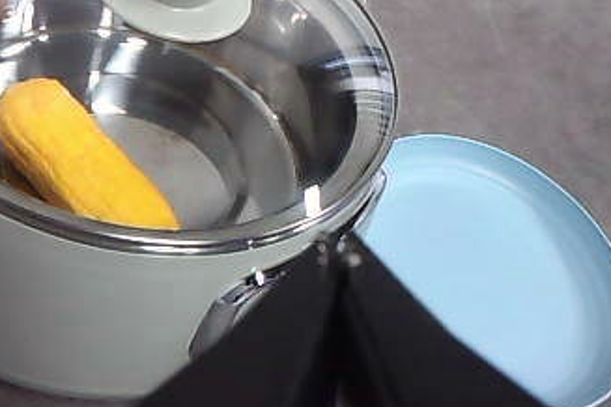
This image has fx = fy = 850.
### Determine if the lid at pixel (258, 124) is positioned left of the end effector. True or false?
True.

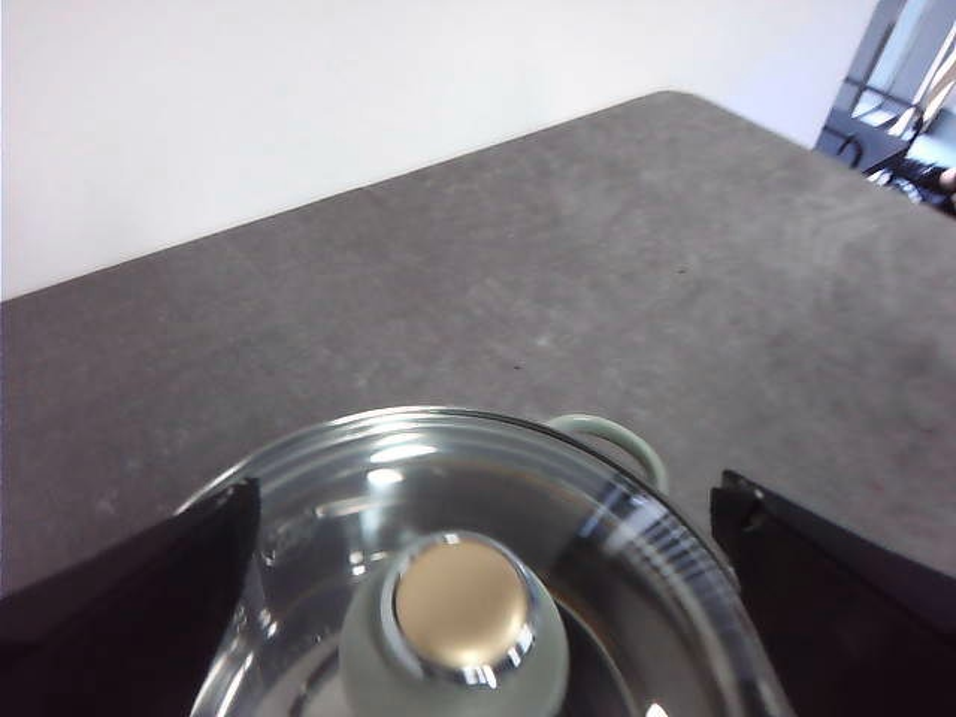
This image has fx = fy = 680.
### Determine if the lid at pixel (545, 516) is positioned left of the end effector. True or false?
False.

